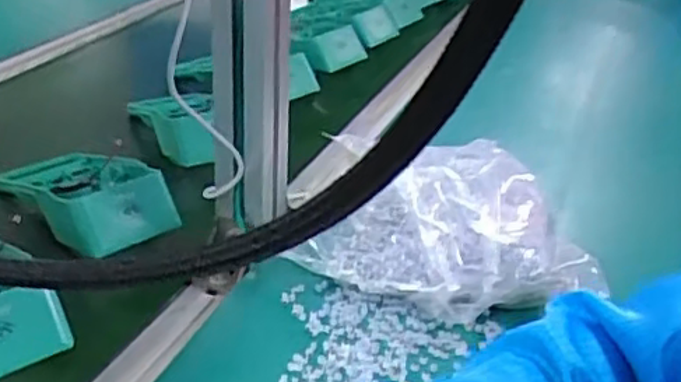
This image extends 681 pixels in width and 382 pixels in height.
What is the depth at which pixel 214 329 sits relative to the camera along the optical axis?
1.687 feet

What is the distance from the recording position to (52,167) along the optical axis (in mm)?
686

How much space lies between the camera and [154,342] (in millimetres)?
517

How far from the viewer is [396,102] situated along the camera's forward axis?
0.886 metres

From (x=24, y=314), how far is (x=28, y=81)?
55.1 cm

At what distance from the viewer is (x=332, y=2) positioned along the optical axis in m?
1.106

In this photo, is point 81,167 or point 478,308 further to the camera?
point 81,167

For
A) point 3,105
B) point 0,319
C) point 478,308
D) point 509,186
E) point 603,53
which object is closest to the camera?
point 0,319

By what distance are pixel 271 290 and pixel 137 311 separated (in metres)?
0.097

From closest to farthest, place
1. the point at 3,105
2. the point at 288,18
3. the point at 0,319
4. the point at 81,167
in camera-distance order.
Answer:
the point at 0,319
the point at 81,167
the point at 3,105
the point at 288,18

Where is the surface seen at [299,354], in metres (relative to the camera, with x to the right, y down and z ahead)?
(-0.026, 0.104, 0.509)

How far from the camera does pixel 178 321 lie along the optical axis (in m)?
0.541

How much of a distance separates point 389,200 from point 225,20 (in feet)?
0.616

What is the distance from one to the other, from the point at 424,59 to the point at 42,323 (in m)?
0.690

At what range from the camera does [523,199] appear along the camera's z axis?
626 millimetres

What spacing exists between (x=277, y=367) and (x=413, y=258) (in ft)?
0.428

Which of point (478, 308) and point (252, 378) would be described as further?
point (478, 308)

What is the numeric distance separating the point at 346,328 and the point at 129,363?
0.467 ft

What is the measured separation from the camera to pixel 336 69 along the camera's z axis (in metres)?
0.946

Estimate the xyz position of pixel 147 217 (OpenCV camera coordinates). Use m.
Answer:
(-0.146, 0.020, 0.597)

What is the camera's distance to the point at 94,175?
0.678m

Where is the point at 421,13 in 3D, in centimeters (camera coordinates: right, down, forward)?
(12.0, -26.4, 116.8)

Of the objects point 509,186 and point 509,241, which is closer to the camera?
point 509,241
